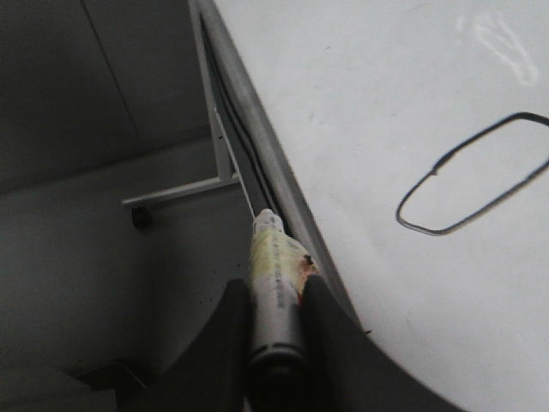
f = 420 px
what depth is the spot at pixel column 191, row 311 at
1.112 metres
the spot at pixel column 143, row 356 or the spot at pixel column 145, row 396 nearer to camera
the spot at pixel column 145, row 396
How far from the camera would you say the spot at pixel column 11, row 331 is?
1.109 metres
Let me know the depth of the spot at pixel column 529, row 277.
0.176 metres
